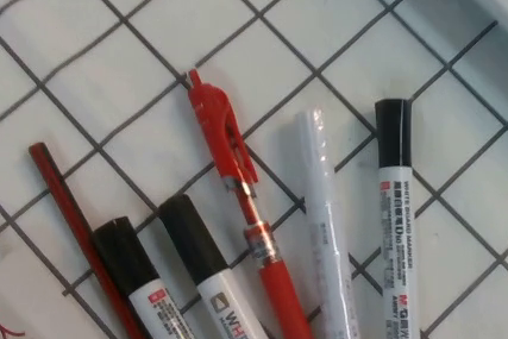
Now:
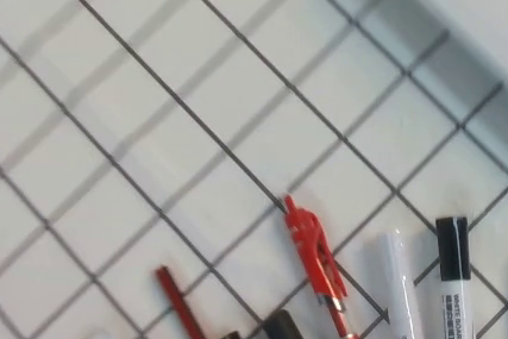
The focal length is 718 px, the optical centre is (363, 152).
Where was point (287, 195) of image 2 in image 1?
[192, 69]
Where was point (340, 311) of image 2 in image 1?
[250, 196]
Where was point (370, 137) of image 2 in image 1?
[289, 14]
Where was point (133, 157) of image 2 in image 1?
[12, 22]
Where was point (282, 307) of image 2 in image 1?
[182, 192]
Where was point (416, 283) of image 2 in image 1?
[337, 170]
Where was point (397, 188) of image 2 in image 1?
[318, 69]
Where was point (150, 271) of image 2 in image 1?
[24, 149]
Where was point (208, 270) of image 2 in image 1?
[95, 150]
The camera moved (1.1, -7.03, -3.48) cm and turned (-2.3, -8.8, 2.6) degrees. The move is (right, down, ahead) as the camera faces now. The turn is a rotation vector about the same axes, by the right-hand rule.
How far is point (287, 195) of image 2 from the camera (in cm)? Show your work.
Same point in image 1: (192, 69)
Lens distortion: small
Without the rotation = (192, 69) rotated by (2.3, 8.8, -2.6) degrees = (301, 47)
Parallax in y = 47 - 195 = -148 px
Pixels from centre = 47 - 152 = -105 px
Depth = (focal length · move down - pixels from centre · move ahead) / parallax = (718 · (-7.03) - (-105) · (-3.48)) / (-148) = (-5047.54 - 365.4) / (-148) = -5412.94 / (-148) = 36.6 cm
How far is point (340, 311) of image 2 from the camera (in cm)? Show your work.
Same point in image 1: (250, 196)
Lens distortion: small
Without the rotation = (250, 196) rotated by (2.3, 8.8, -2.6) degrees = (363, 169)
Parallax in y = 169 - 311 = -142 px
Pixels from centre = 169 - 152 = 17 px
Depth = (focal length · move down - pixels from centre · move ahead) / parallax = (718 · (-7.03) - 17 · (-3.48)) / (-142) = (-5047.54 - (-59.16)) / (-142) = -4988.38 / (-142) = 35.1 cm
